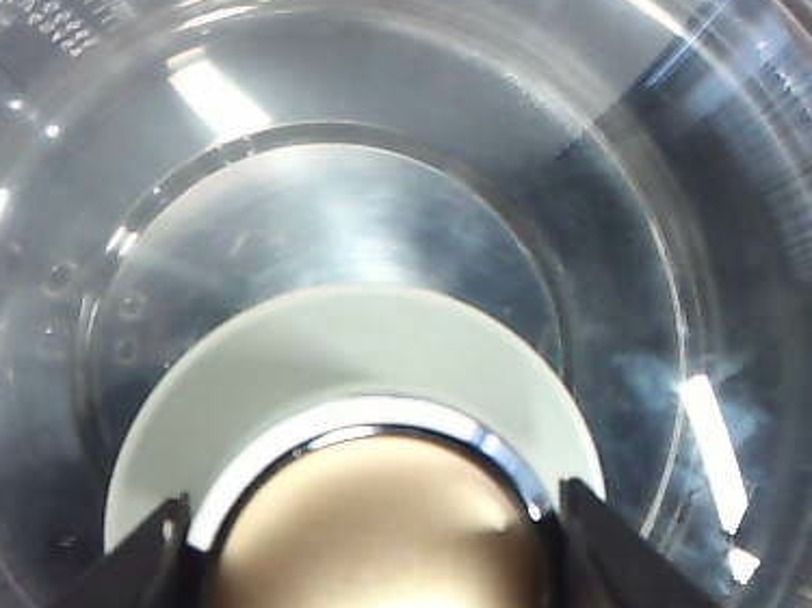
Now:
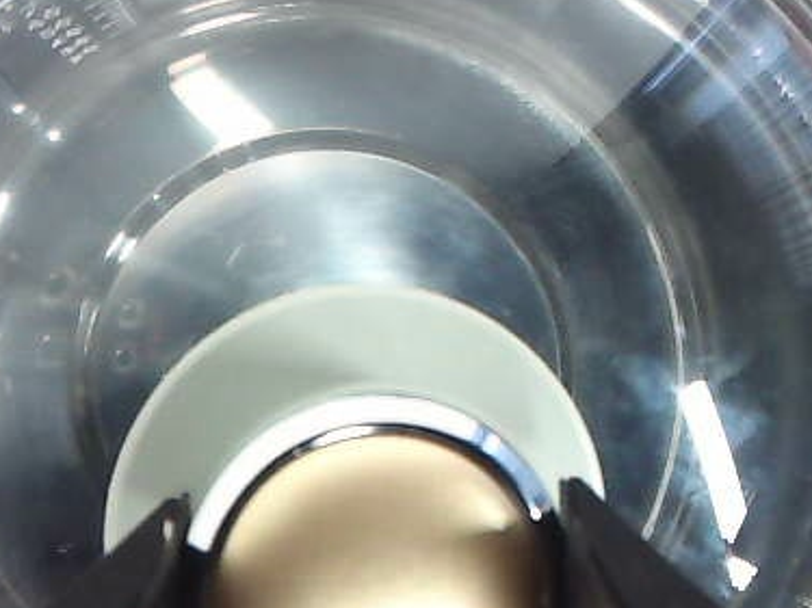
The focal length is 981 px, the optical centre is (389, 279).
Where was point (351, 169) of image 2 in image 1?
[353, 163]
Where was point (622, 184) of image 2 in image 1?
[625, 178]
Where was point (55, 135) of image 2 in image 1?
[54, 130]
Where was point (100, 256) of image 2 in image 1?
[101, 250]
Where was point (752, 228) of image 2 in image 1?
[750, 214]
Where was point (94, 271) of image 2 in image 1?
[94, 265]
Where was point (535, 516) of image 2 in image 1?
moved
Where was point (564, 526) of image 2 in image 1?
on the gripper
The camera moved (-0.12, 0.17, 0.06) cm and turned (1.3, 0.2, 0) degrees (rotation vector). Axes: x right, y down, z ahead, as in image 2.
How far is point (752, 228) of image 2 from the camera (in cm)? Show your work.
Same point in image 1: (750, 214)
Lens distortion: small
Without the rotation = (750, 214) rotated by (-1.3, -0.2, 0) degrees = (746, 236)
Disparity in y = 236 - 228 = 8 px, too small to triangulate
Depth by eye: about 21.8 cm
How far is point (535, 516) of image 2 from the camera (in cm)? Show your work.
Same point in image 1: it moved, so can't triangulate
Depth by eye: about 11.6 cm
